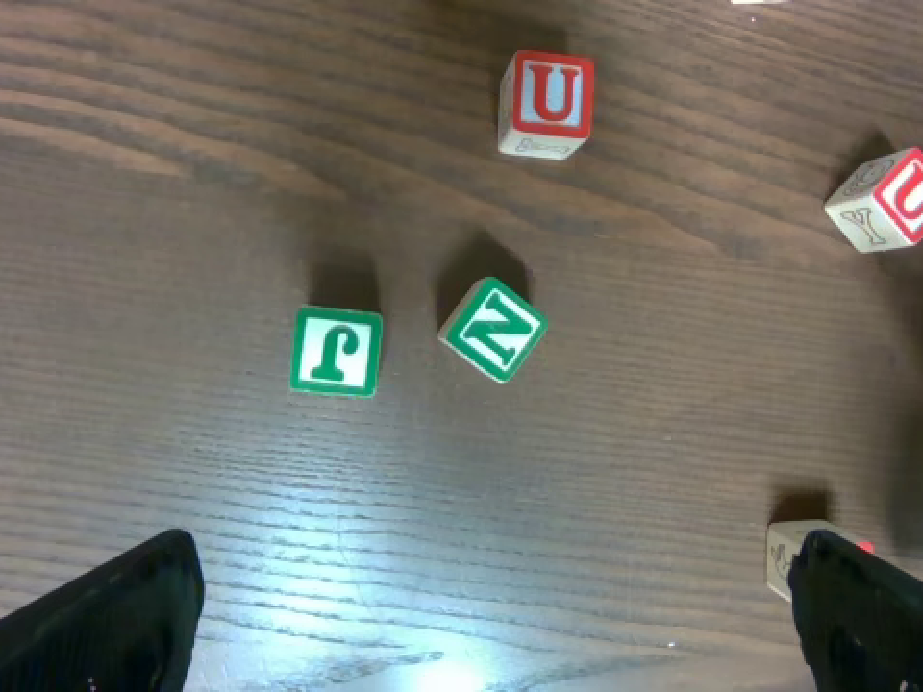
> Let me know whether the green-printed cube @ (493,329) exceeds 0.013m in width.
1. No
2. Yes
2. Yes
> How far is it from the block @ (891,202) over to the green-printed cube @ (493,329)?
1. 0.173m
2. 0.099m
1. 0.173m
